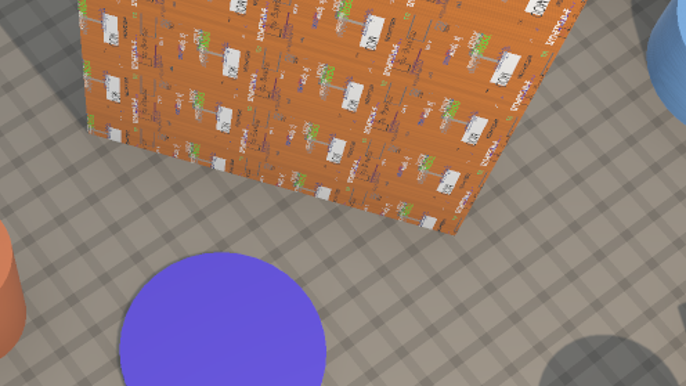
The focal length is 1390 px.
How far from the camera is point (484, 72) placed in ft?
1.94

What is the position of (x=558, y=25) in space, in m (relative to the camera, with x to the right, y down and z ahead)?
(0.083, -0.064, 0.547)

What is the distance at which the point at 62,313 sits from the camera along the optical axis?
2.281ft

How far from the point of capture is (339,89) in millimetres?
631

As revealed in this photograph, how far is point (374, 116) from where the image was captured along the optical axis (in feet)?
2.12

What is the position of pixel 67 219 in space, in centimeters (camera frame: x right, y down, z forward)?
(-14.3, 1.3, 71.6)

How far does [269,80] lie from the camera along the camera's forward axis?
0.64 metres

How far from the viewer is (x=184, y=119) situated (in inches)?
27.35

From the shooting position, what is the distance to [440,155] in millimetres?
665

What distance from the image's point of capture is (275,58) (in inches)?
24.41

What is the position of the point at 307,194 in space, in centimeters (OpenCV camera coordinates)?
(-1.9, 0.1, 73.9)

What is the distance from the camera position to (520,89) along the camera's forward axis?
0.59 meters
